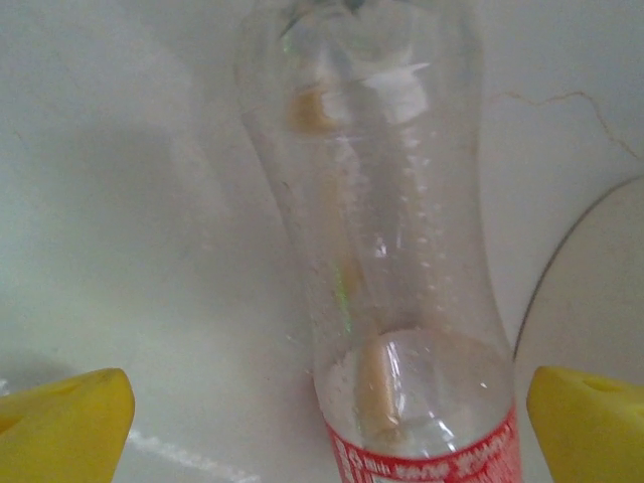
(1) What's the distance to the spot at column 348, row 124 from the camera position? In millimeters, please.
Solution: About 131 mm.
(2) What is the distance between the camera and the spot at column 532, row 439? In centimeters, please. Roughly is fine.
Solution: About 19 cm.
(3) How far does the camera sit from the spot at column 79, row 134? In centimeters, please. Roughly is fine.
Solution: About 11 cm.
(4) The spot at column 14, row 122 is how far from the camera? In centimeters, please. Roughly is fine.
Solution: About 10 cm.
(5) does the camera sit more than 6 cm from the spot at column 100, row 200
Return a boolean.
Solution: True
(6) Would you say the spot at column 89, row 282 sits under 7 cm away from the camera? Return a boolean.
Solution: False
